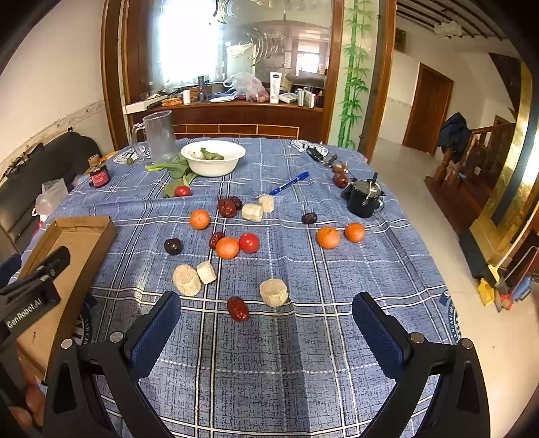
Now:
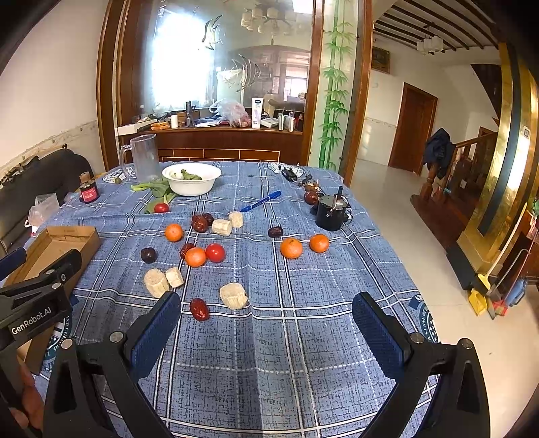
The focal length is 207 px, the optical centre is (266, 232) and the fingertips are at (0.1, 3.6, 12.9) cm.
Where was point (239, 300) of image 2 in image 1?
[281, 298]
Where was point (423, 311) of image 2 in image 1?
[451, 308]
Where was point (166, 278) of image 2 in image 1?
[198, 275]
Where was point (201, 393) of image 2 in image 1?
[246, 400]
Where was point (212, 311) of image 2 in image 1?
[252, 310]
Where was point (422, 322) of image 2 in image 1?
[450, 319]
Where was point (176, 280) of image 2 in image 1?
[209, 276]
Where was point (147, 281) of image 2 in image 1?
[176, 279]
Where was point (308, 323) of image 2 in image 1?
[349, 320]
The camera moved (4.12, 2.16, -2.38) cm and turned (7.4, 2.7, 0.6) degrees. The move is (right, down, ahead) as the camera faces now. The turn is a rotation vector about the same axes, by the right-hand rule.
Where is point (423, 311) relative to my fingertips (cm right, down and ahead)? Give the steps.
Same point in image 1: (451, 308)
Lens distortion: too large to triangulate
Depth by eye ≈ 22.6 cm
Right of the camera ≈ 23.5 cm
Down from the camera ≈ 11.9 cm
From the fingertips = (right, down, depth) - fingertips = (23.5, 11.9, 22.6) - (0.1, 3.6, 12.9) = (23.4, 8.3, 9.7) cm
Would closing now pinch that exact spot? no
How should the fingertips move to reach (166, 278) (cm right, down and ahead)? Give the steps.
Same point in image 1: (198, 275)
Lens distortion: too large to triangulate
Depth by eye ≈ 25.4 cm
Right of the camera ≈ -13.6 cm
Down from the camera ≈ 6.3 cm
From the fingertips = (right, down, depth) - fingertips = (-13.6, 6.3, 25.4) - (0.1, 3.6, 12.9) = (-13.7, 2.7, 12.5) cm
Would closing now pinch that exact spot? no
